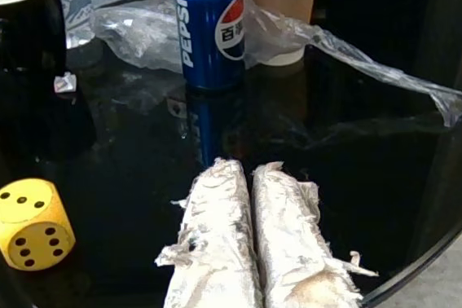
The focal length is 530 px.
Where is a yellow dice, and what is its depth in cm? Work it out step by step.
Position in the image: (28, 220)
Endpoints: (13, 181), (46, 267)
Span in the image = √((46 − 13)² + (267 − 181)²) = 92 px
Actual span ≈ 6.8 cm
Distance = focal length × actual span ÷ span in the image = 530 × 6.8 ÷ 92 = 39.2 cm
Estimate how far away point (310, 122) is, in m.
0.495
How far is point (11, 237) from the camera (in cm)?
36.1
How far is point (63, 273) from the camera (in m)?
0.391
